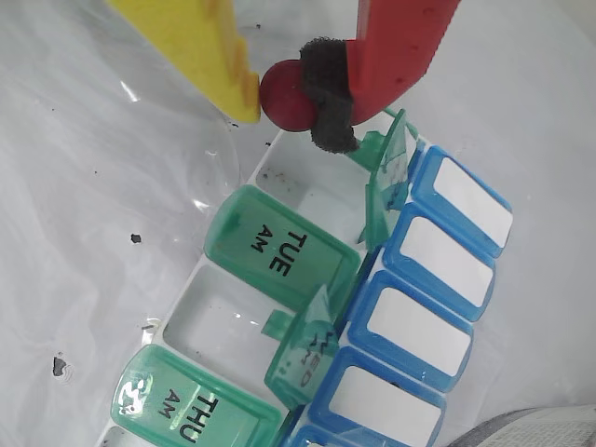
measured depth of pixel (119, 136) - 16.8 cm
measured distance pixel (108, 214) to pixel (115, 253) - 2.8 cm
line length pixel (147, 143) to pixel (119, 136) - 2.1 cm
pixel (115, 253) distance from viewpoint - 16.1 cm
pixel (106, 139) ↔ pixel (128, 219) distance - 6.2 cm
